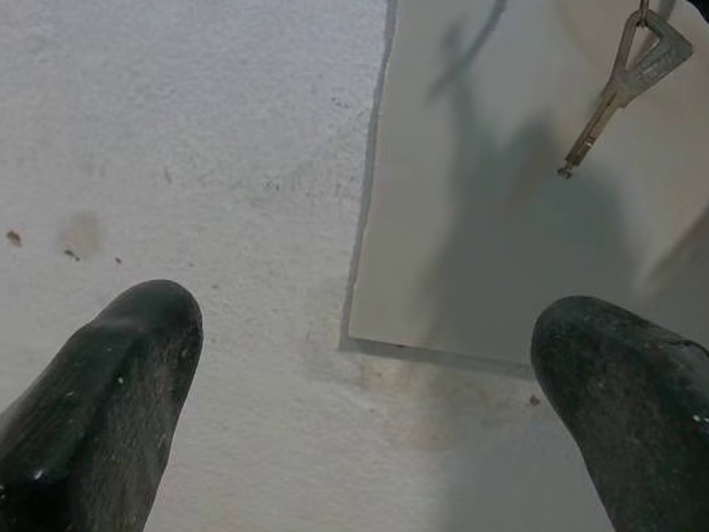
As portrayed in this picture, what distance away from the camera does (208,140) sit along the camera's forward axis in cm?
25.1

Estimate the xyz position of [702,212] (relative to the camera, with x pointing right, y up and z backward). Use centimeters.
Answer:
(14.3, 2.2, -22.6)

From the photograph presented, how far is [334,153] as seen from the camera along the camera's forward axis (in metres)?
0.24

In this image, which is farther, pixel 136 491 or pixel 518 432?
pixel 518 432

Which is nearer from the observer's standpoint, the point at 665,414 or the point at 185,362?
the point at 665,414

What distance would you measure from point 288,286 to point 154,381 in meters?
0.18

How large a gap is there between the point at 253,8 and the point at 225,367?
172 mm

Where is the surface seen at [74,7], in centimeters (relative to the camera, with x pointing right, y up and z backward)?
(-13.2, 12.2, -24.6)

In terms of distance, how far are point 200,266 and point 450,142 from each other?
5.22 inches

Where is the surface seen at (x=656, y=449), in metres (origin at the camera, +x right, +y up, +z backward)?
(0.040, -0.024, -0.073)

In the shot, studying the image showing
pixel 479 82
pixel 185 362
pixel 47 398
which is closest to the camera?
pixel 47 398

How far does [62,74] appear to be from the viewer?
253 millimetres

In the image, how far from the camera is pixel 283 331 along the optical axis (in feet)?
0.87

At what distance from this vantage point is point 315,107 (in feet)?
0.79

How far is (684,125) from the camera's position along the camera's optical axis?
0.22m

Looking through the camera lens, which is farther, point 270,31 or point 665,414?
point 270,31

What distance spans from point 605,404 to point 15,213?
0.952 ft

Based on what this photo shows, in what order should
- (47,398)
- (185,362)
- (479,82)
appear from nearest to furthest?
(47,398), (185,362), (479,82)

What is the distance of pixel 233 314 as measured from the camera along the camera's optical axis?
10.50 inches

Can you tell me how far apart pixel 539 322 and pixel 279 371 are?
7.30 inches

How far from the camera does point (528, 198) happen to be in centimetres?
23.5

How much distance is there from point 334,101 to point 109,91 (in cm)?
11.0

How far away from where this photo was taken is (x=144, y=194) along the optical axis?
26.0 cm
